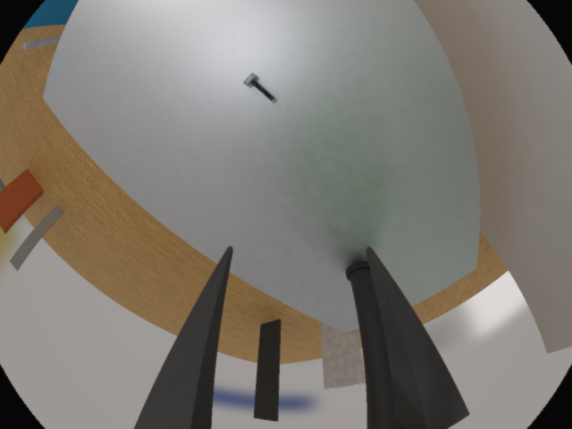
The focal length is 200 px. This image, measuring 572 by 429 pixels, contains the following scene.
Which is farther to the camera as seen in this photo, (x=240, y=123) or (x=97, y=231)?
(x=97, y=231)

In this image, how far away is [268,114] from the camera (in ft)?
1.067

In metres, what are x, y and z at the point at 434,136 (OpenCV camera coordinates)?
(0.320, -0.168, 0.325)

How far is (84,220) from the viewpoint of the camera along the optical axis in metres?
1.391

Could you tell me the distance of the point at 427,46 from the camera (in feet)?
0.701

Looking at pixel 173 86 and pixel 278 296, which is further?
pixel 278 296

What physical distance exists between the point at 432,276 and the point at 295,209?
0.665 m

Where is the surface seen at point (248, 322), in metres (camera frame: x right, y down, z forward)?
(-0.506, 1.469, 2.435)

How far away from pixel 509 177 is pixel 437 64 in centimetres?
47.0

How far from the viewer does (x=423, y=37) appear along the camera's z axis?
20.3cm

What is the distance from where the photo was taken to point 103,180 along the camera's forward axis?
1124 millimetres

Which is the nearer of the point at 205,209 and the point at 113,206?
the point at 205,209

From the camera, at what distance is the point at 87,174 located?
1.076 metres

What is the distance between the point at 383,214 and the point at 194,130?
0.466m

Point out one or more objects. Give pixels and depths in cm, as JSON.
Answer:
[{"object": "bolt", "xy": [257, 86], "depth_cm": 28.0}]

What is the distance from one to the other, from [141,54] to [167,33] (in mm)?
69

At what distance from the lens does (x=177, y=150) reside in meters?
0.362

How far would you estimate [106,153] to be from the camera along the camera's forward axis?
0.349 metres
